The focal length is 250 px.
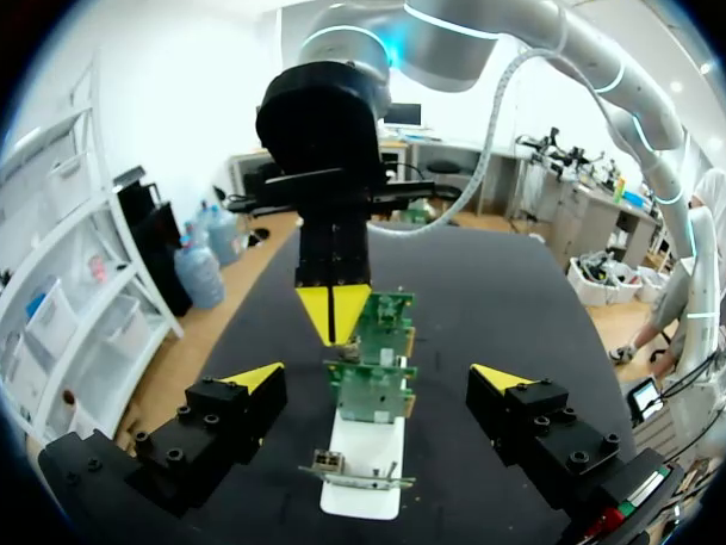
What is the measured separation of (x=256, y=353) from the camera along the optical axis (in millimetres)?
343

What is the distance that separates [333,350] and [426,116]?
2658mm

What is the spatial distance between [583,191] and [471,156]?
125.0 cm

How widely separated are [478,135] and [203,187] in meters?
2.801

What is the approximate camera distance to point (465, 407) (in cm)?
26.3

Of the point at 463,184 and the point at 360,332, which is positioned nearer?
the point at 360,332

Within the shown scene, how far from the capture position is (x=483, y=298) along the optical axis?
41.5 cm

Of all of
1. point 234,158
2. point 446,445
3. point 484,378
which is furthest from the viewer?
point 234,158

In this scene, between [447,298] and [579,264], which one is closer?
[447,298]

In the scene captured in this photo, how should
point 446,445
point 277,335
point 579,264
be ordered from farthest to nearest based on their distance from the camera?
point 579,264
point 277,335
point 446,445

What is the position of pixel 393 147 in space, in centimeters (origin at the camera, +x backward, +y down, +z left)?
(-196.7, -107.7, -25.6)

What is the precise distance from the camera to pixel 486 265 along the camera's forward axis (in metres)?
0.496

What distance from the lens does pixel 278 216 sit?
2572 millimetres

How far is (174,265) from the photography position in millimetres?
1305

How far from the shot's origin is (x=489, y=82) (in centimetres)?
181.6

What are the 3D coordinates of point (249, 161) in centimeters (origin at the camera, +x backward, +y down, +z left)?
(-247.0, -125.9, 130.2)

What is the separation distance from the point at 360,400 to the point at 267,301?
0.296m

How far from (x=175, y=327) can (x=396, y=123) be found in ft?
8.291

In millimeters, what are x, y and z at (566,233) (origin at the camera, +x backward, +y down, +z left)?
(-1440, -308, -1544)

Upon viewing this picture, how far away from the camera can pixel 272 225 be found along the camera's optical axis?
2.385 meters

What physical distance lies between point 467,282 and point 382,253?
0.628ft

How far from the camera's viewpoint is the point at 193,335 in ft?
4.158

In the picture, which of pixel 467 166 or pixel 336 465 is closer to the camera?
pixel 336 465
